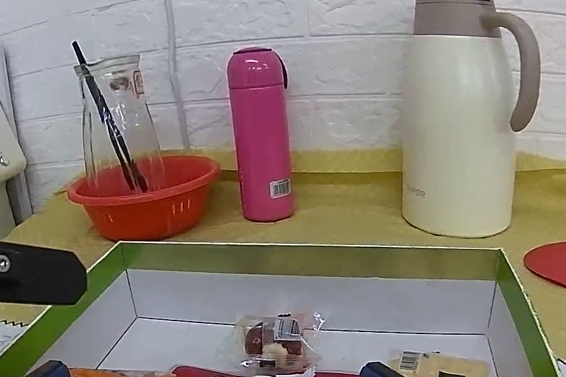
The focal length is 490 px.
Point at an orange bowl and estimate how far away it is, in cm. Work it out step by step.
Pixel: (158, 214)
Edges: (88, 216), (210, 185)
Size in the image = √((210 - 88)² + (216 - 185)²) = 126 px
True size ≈ 14.3 cm
Distance = focal length · true size / size in the image = 490 · 14.3 / 126 = 55.6 cm
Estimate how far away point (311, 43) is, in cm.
55.3
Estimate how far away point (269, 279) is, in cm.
33.8
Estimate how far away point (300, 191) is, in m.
0.616
